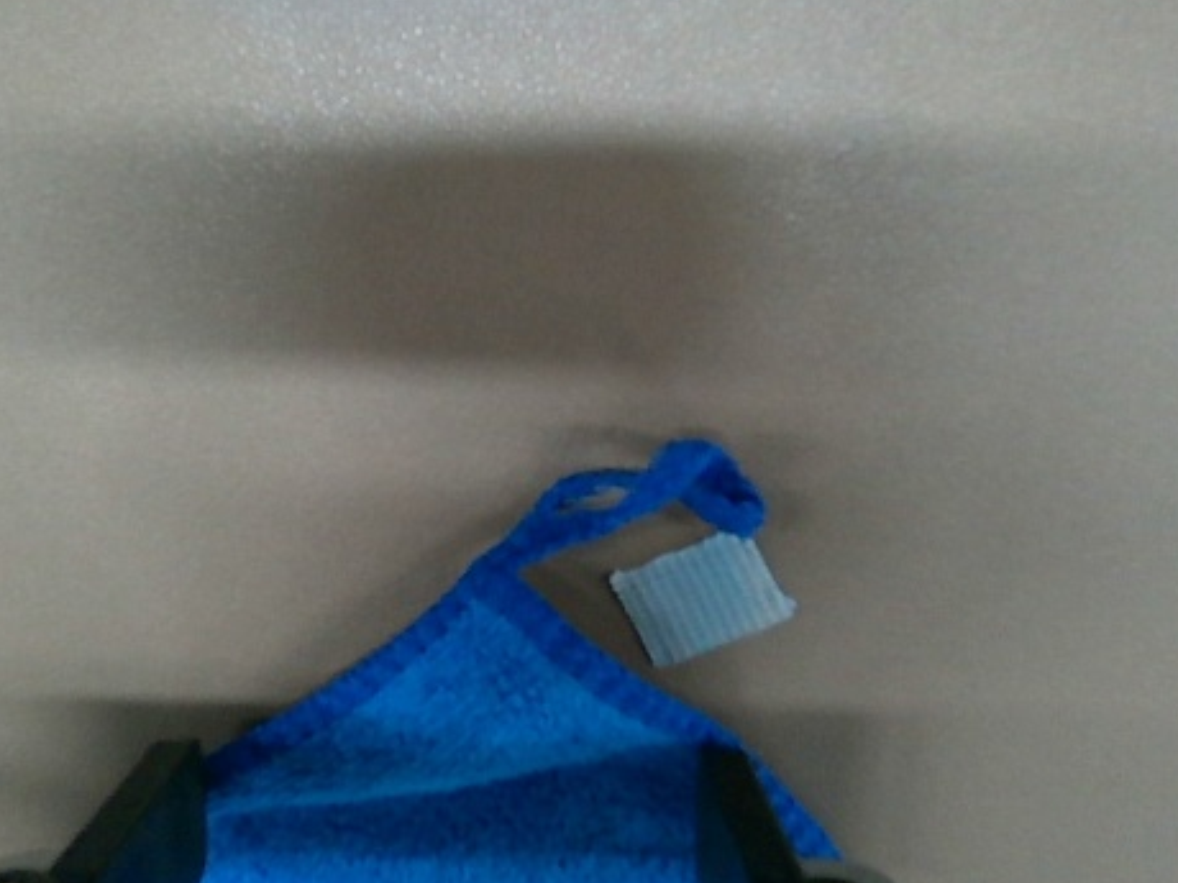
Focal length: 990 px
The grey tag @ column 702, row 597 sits 14.8 cm from the camera.
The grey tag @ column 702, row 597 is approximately 2.2 cm in width.
